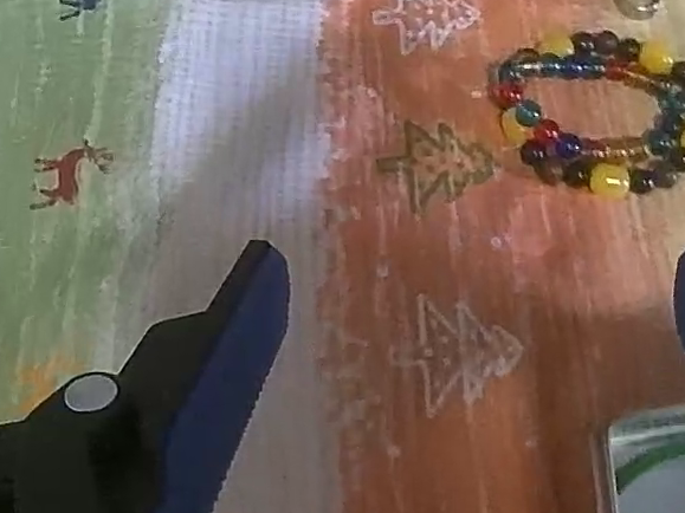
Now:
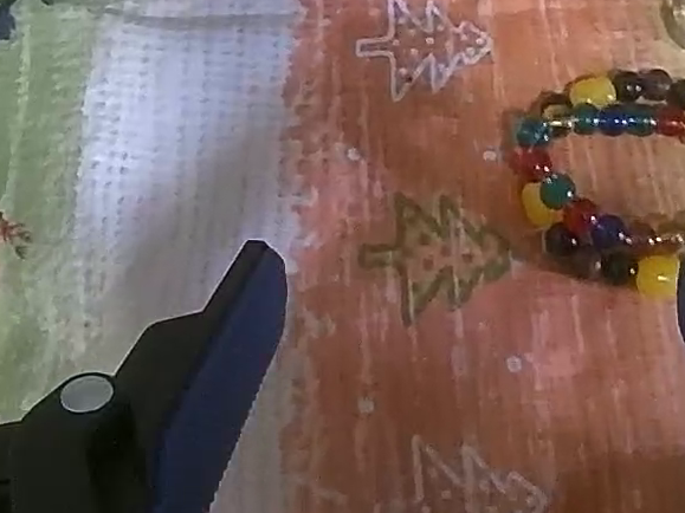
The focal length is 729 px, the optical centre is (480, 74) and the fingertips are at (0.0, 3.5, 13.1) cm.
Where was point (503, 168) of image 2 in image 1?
[487, 103]
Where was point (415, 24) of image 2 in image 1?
[419, 0]
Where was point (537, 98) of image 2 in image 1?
[513, 53]
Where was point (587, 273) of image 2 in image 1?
[552, 179]
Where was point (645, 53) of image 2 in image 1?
[598, 20]
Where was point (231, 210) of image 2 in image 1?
[277, 134]
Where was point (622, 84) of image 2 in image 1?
[579, 42]
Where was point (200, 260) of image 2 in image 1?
[253, 171]
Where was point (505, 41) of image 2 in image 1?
[489, 12]
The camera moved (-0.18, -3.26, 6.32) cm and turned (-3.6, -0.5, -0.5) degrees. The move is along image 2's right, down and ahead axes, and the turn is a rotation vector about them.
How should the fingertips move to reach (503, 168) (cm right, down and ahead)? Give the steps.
Match in image 1: (487, 103)
Lens distortion: small
With the camera's turn undone = (487, 103) rotated by (3.6, 0.5, 0.5) degrees = (493, 57)
Shift in y = 57 - 168 = -111 px
Pixels from centre = 57 - 74 = -17 px
Depth = (focal length * move down - pixels from centre * move ahead) / shift = (729 * (-3.26) - (-17) * 6.32) / (-111) = (-2376.54 - (-107.44)) / (-111) = -2269.1 / (-111) = 20.4 cm
Right of the camera = (x - centre x) * depth / focal length = (503 - 480) * 20.4 / 729 = 0.6 cm
Down from the camera = (y - centre y) * depth / focal length = (168 - 74) * 20.4 / 729 = 2.6 cm
Offset = (right, down, depth) - fingertips = (0.6, 2.6, 20.4) - (0.0, 3.5, 13.1) = (0.6, -0.9, 7.3) cm
Between the fingers? no
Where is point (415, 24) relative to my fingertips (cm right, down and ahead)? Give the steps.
Match in image 1: (419, 0)
Lens distortion: small
With the camera's turn undone = (419, 0) rotated by (3.6, 0.5, 0.5) degrees = (426, -47)
Shift in y = -47 - 24 = -71 px
Pixels from centre = -47 - 74 = -121 px
Depth = (focal length * move down - pixels from centre * move ahead) / shift = (729 * (-3.26) - (-121) * 6.32) / (-71) = (-2376.54 - (-764.72)) / (-71) = -1611.82 / (-71) = 22.7 cm
Right of the camera = (x - centre x) * depth / focal length = (415 - 480) * 22.7 / 729 = -2.0 cm
Down from the camera = (y - centre y) * depth / focal length = (24 - 74) * 22.7 / 729 = -1.6 cm
Offset = (right, down, depth) - fingertips = (-2.0, -1.6, 22.7) - (0.0, 3.5, 13.1) = (-2.0, -5.1, 9.6) cm
Between the fingers? no
